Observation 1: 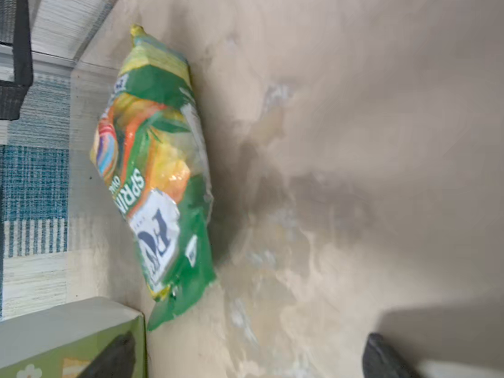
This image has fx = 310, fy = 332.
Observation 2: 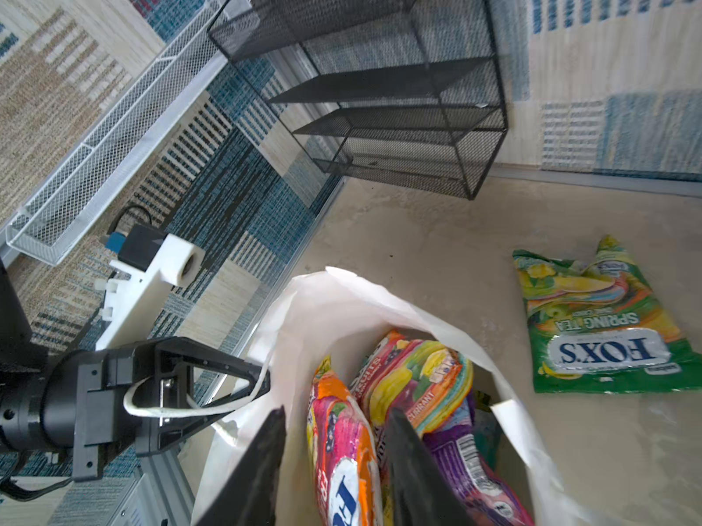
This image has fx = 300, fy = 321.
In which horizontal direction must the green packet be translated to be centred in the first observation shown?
right
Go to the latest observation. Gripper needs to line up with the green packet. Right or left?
right
